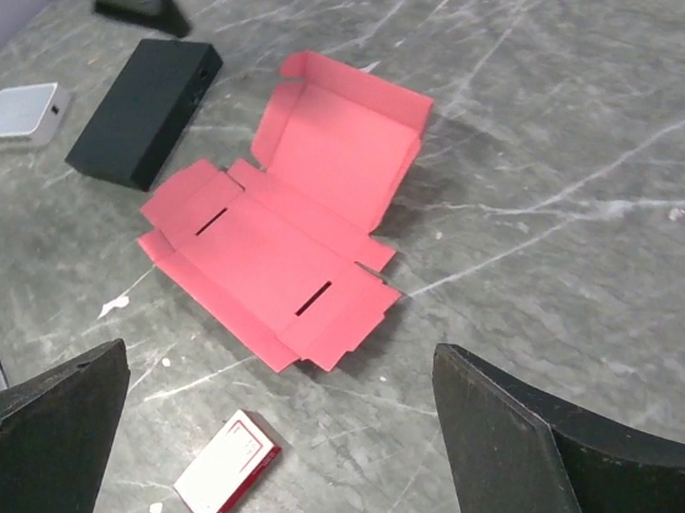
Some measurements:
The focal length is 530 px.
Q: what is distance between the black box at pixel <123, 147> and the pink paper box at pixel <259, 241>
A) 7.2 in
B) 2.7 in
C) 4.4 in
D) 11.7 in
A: A
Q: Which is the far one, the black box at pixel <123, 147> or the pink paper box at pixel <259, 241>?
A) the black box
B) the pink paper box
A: A
